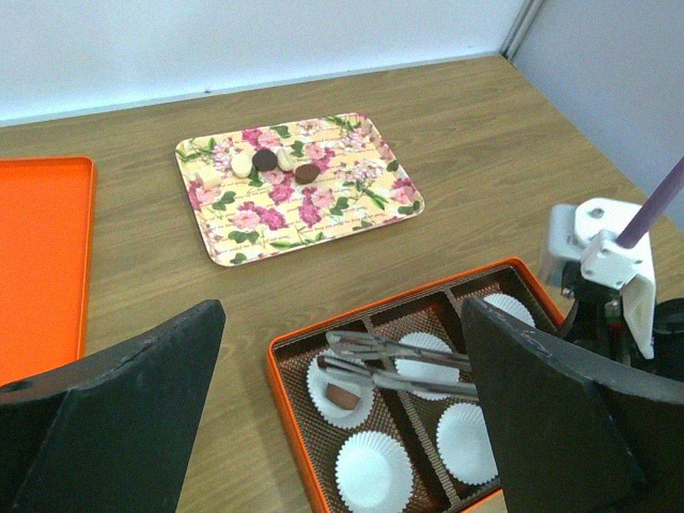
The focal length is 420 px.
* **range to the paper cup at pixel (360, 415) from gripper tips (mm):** 281
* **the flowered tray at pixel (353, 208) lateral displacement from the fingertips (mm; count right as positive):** 13
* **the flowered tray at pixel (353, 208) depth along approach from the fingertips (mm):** 329
